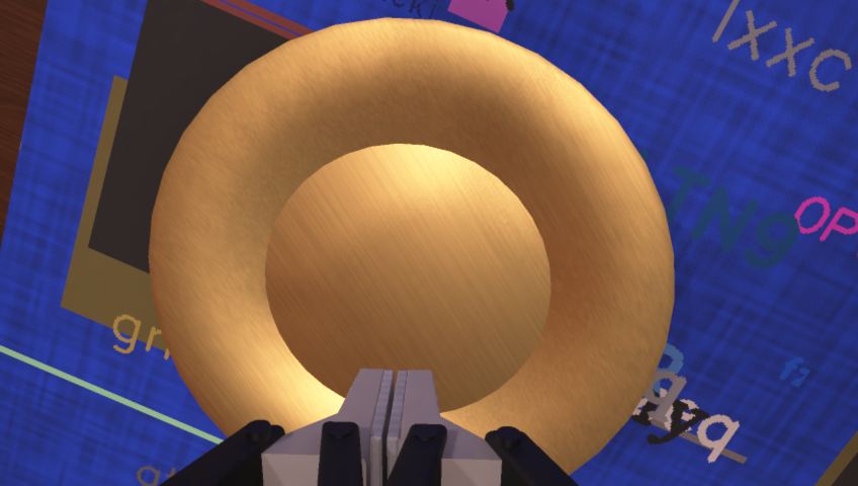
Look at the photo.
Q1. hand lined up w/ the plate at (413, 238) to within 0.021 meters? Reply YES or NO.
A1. YES.

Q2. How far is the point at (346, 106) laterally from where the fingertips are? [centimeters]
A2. It's 2.9 centimeters to the left.

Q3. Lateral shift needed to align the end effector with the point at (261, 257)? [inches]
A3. My estimate is 2.9 inches to the left.

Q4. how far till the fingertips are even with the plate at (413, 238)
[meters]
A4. Still 0.125 meters.

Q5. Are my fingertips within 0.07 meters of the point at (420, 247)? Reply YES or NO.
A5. NO.

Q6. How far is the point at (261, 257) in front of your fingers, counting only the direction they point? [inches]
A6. 5.1 inches more.

